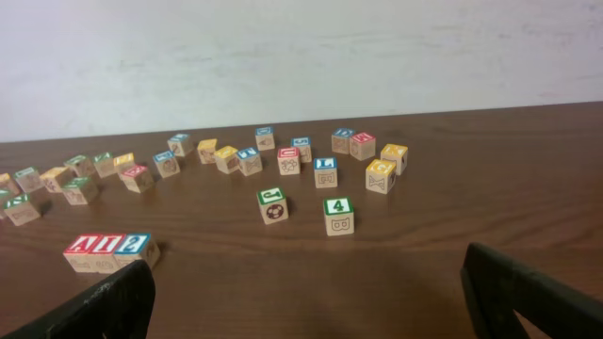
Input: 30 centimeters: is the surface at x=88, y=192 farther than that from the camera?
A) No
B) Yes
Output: B)
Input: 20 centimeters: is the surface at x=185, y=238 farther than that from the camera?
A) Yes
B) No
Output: A)
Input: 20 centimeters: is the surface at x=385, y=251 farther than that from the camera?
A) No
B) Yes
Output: B)
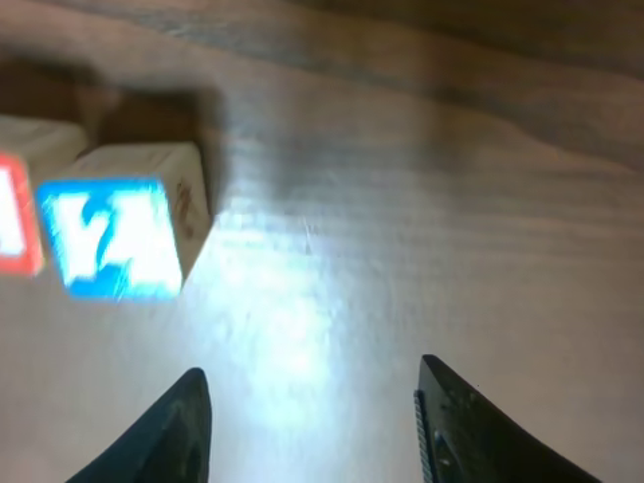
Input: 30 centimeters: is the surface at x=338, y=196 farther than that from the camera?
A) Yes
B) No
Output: B)
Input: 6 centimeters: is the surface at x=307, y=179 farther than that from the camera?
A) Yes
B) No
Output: A)
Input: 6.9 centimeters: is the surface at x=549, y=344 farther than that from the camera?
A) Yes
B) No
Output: A)
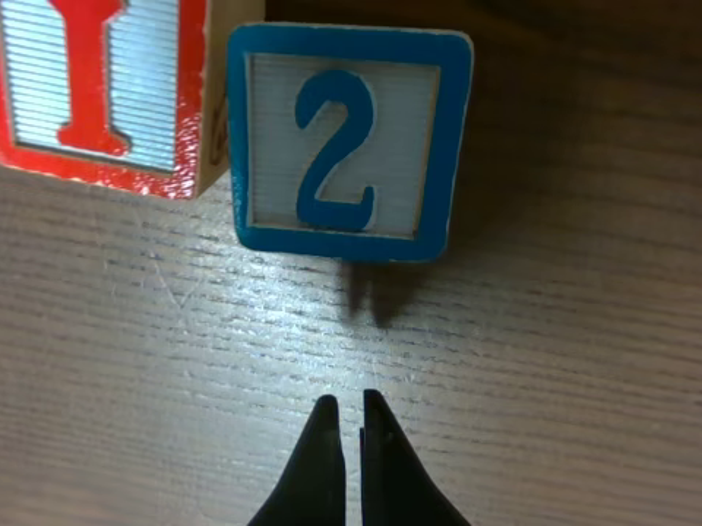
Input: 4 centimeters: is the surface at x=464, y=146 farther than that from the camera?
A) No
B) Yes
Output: B)
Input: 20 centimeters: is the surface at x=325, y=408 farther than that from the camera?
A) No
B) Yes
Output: A)
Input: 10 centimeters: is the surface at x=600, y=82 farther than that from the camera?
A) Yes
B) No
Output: B)
